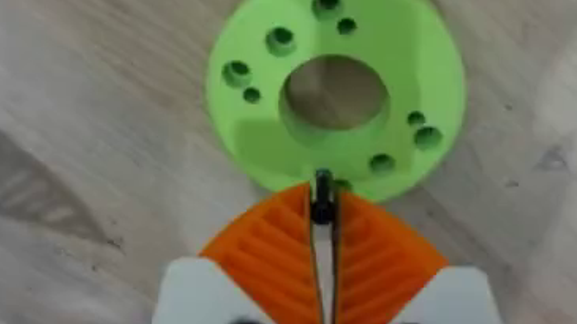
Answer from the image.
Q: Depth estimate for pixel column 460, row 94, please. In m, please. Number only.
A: 0.192
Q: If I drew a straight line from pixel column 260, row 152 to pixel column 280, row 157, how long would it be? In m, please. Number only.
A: 0.008
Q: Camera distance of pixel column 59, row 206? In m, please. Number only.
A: 0.256
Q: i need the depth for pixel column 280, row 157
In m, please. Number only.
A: 0.219
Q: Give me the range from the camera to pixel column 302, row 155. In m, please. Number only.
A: 0.219
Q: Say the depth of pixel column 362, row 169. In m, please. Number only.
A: 0.218
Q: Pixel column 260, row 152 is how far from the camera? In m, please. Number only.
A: 0.220
